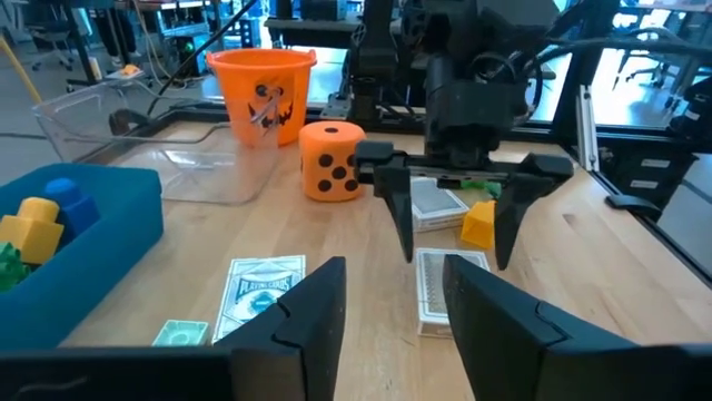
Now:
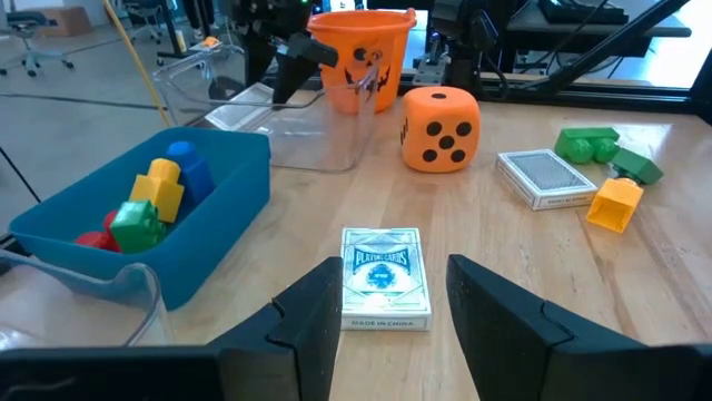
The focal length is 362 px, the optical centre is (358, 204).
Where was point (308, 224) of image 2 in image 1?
[200, 257]
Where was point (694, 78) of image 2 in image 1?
[554, 113]
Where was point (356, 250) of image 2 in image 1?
[242, 279]
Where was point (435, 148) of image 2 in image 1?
[329, 179]
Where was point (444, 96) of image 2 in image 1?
[336, 130]
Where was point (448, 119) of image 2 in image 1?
[339, 152]
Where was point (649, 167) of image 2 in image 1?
hidden
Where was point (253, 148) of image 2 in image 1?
[141, 184]
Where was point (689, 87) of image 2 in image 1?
[551, 121]
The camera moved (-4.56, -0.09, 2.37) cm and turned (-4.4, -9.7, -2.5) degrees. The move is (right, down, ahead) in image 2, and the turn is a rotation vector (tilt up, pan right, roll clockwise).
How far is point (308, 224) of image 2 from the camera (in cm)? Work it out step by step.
Same point in image 1: (200, 257)
Lens distortion: small
Corrected for the turn = (200, 257) rotated by (4.4, 9.7, 2.5) degrees = (268, 221)
Shift in x = 268 - 308 = -40 px
Pixels from centre = 268 - 358 = -90 px
Depth = (focal length * move right - pixels from centre * move ahead) / shift = (362 * (-4.56) - (-90) * 2.37) / (-40) = (-1650.72 - (-213.3)) / (-40) = -1437.42 / (-40) = 35.9 cm
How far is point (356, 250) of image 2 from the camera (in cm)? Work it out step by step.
Same point in image 1: (242, 279)
Lens distortion: small
Corrected for the turn = (242, 279) rotated by (4.4, 9.7, 2.5) degrees = (305, 244)
Shift in x = 305 - 356 = -51 px
Pixels from centre = 305 - 358 = -53 px
Depth = (focal length * move right - pixels from centre * move ahead) / shift = (362 * (-4.56) - (-53) * 2.37) / (-51) = (-1650.72 - (-125.61)) / (-51) = -1525.11 / (-51) = 29.9 cm
